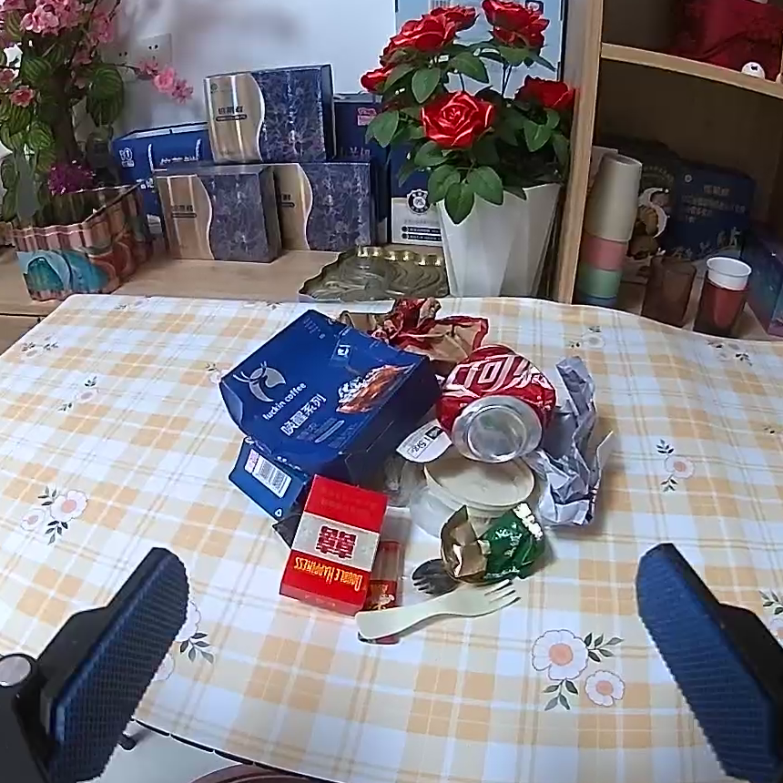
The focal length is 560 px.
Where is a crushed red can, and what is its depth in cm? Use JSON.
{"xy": [496, 403], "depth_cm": 40.9}
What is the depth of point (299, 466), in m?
0.41
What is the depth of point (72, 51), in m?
0.79
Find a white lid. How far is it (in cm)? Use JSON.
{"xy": [724, 272], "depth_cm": 67.7}
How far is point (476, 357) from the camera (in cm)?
47.3
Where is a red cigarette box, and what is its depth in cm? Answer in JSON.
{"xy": [334, 547], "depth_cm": 36.6}
